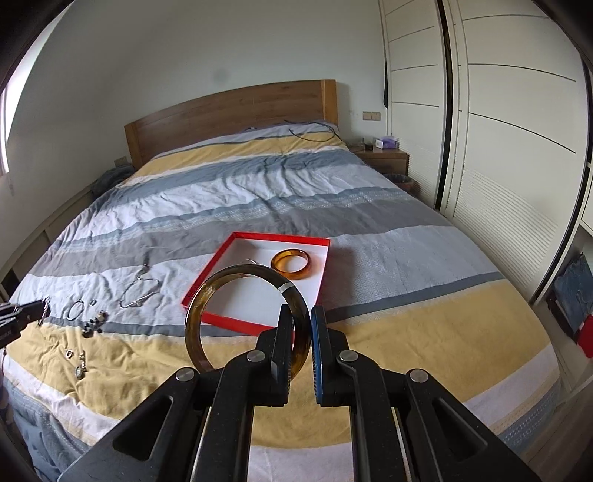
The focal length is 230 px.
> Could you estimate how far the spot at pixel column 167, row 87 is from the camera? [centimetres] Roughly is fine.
That's 128 cm.
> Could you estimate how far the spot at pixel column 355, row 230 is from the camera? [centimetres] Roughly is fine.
That's 50 cm.
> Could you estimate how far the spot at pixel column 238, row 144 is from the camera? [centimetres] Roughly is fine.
That's 135 cm.
